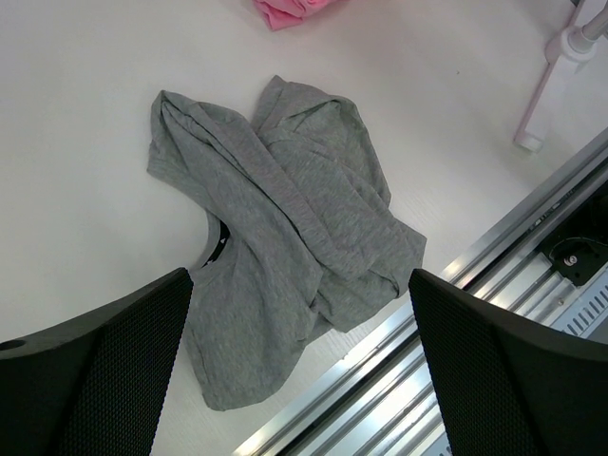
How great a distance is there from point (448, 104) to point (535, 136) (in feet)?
0.381

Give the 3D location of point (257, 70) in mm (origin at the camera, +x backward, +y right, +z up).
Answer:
(-473, -61, 206)

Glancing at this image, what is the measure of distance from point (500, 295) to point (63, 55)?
609 mm

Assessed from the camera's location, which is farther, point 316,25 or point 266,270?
point 316,25

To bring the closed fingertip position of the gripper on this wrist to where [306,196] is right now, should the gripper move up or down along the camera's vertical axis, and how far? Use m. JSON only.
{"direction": "up", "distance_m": 0.056}

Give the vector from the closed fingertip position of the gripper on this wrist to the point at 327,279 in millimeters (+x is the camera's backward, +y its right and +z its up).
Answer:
(-236, 25, -31)

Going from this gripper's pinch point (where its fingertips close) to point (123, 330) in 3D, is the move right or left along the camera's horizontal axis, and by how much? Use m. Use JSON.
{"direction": "left", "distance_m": 0.044}

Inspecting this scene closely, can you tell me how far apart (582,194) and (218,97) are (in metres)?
0.492

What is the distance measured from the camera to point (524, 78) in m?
0.519

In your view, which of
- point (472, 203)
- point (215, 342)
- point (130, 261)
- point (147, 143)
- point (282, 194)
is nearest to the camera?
point (215, 342)

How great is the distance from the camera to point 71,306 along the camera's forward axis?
0.390 m

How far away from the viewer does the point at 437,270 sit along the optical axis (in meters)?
0.445

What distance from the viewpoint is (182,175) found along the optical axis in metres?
0.422

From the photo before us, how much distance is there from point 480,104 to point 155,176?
433 mm

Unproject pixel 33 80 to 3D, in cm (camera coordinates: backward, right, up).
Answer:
(-43.8, -32.5, 18.1)

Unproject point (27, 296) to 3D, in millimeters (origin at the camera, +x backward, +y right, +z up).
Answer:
(-387, -294, -69)

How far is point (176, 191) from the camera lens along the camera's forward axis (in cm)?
42.9

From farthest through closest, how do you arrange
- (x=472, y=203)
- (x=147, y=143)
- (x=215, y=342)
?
1. (x=472, y=203)
2. (x=147, y=143)
3. (x=215, y=342)

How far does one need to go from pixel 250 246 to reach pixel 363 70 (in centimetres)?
29.8

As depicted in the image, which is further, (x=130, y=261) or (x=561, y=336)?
(x=130, y=261)

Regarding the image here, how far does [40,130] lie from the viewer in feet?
1.397

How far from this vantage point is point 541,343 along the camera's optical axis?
0.075 metres

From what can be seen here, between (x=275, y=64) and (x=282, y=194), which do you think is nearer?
(x=282, y=194)

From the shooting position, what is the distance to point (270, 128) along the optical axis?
41.3 centimetres

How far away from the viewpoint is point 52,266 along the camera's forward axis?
0.396 meters

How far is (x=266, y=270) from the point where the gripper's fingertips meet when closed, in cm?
19.1

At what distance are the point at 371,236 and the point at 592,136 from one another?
38.4 cm
